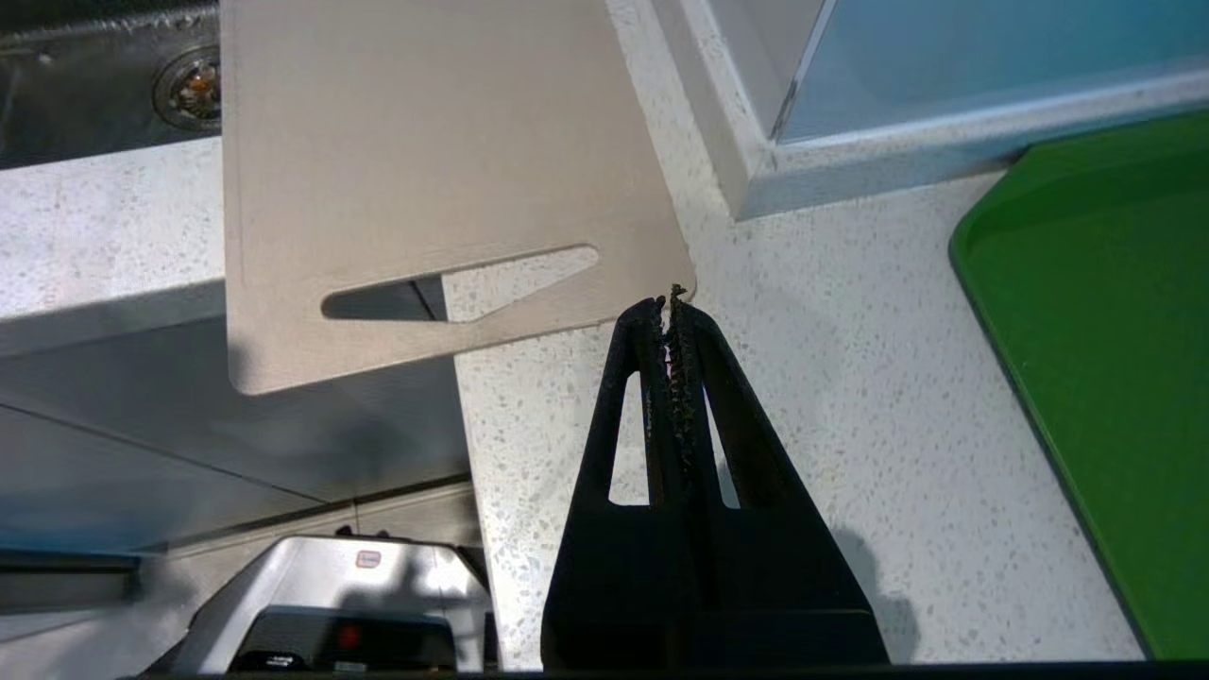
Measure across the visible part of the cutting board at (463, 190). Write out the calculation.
Real span ≈ 25.8 cm
Endpoints: (225, 197), (665, 185)
Span in pixels = √((665 - 225)² + (197 - 185)²) = 440 px
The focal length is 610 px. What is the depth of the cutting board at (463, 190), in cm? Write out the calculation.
Depth = focal length × real span / span in pixels = 610 × 25.8 / 440 = 35.8 cm
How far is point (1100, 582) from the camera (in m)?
0.287
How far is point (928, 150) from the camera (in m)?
0.335
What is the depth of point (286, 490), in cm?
92.6
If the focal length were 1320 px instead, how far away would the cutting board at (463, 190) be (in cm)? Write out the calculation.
Depth = focal length × real span / span in pixels = 1320 × 25.8 / 440 = 77.4 cm
